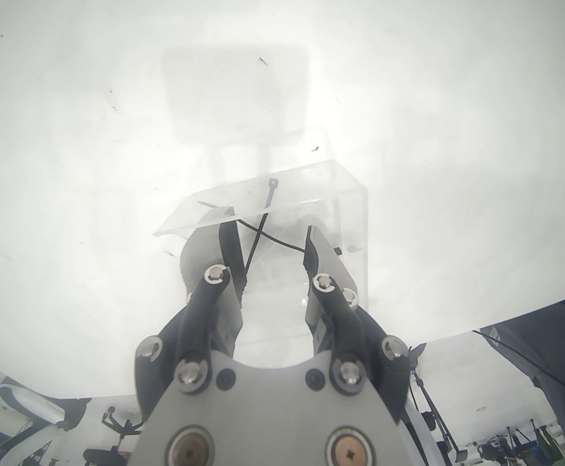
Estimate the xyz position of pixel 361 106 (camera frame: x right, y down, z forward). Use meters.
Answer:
(0.057, -0.083, 0.135)

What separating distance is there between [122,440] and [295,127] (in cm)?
304.2

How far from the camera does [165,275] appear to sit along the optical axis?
0.617ft

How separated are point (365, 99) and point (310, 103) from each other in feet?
0.12

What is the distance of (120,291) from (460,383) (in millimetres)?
2746

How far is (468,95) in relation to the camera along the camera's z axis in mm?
129

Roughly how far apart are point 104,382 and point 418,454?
1.754 feet

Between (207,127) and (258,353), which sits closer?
(207,127)

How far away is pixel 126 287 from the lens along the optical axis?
19.5cm

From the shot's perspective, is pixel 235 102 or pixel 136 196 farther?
pixel 136 196

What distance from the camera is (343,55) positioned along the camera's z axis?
12.2cm

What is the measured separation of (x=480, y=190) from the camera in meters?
0.16

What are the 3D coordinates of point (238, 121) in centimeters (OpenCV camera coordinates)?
(-2.4, -7.4, 13.8)

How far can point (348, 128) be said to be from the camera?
5.51 inches

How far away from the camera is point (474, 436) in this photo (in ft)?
7.37

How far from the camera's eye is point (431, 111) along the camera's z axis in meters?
0.14

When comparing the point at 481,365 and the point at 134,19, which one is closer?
the point at 134,19
